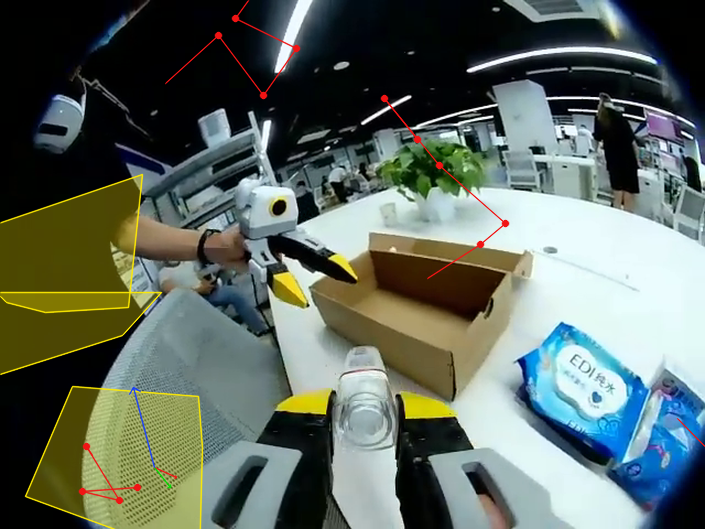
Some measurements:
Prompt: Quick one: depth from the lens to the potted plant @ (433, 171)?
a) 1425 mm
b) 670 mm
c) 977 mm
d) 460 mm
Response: b

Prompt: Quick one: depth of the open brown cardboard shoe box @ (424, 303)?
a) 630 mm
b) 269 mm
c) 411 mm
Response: c

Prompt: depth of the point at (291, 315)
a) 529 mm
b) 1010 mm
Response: a

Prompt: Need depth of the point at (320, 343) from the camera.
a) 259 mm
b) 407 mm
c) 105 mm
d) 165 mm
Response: b

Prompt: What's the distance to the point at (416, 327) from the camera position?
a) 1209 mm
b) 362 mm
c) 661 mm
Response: b

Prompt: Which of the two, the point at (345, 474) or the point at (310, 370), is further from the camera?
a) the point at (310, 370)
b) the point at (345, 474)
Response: a

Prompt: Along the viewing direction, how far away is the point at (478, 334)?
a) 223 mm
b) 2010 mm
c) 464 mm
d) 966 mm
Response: a

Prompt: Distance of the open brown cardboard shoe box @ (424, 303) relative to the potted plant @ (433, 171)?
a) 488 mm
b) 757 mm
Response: a

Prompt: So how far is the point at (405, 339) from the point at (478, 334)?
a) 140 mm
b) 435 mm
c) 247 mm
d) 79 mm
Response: d

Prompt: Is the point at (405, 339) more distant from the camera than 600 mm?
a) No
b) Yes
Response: a

